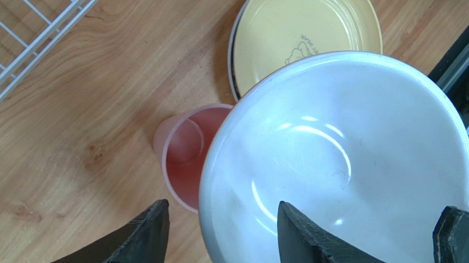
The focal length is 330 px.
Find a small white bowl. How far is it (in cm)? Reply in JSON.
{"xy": [340, 141], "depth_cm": 15.8}
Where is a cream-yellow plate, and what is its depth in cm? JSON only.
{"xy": [306, 19], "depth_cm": 38.3}
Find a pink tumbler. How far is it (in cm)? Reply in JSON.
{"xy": [182, 159], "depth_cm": 37.5}
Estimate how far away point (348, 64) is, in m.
0.128
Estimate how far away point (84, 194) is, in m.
0.346
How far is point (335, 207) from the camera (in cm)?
16.9
